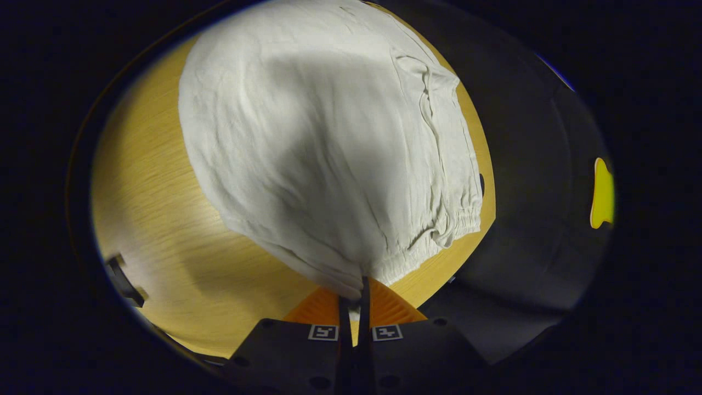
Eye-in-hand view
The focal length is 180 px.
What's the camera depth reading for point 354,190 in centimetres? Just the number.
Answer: 12.1
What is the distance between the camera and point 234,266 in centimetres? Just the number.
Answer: 8.8
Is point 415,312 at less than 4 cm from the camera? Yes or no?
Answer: no
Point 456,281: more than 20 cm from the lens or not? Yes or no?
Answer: yes
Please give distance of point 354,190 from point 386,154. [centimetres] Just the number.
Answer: 4.5
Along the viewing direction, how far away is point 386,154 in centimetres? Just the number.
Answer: 13.6
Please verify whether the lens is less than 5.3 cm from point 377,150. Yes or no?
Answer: no
